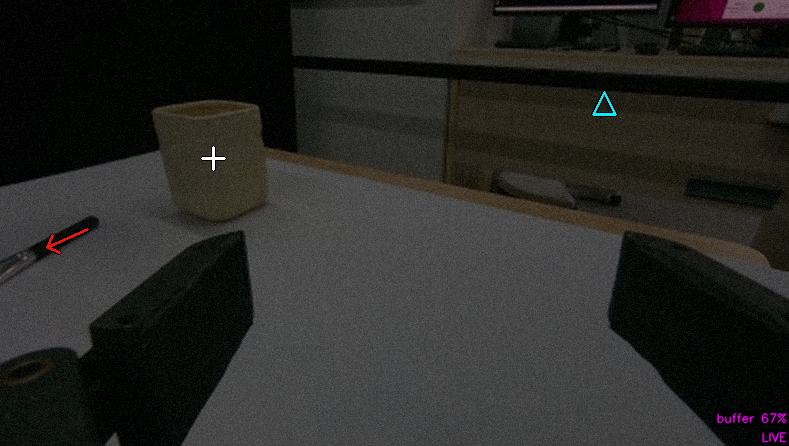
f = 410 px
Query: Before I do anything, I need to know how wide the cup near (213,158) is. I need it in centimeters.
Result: Something like 10.0 cm.
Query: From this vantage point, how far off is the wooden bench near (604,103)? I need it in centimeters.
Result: That's 127.2 cm.
